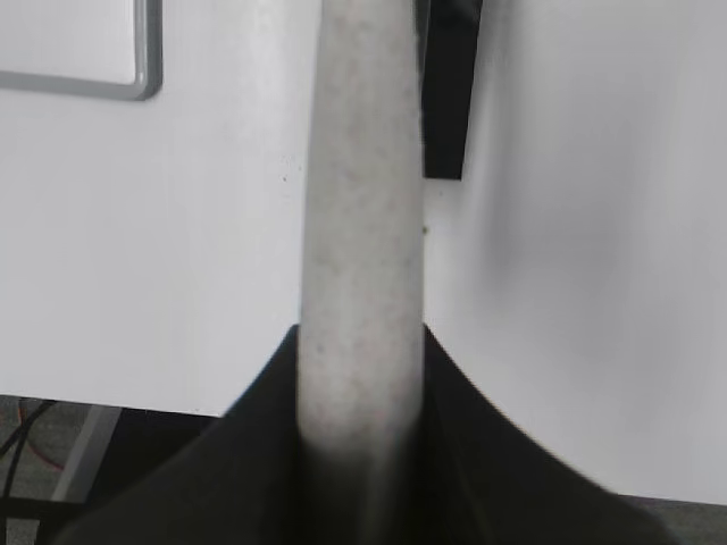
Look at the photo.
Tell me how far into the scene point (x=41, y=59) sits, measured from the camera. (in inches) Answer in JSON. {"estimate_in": 11.4}
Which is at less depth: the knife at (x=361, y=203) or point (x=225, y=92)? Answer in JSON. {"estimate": "knife at (x=361, y=203)"}
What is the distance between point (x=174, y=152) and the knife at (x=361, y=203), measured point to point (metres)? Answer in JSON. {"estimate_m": 0.257}
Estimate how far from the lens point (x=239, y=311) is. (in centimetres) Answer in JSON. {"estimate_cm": 33.1}
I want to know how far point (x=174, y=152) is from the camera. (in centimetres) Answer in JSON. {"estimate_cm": 30.5}
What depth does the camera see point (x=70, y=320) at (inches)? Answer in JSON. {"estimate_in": 13.4}
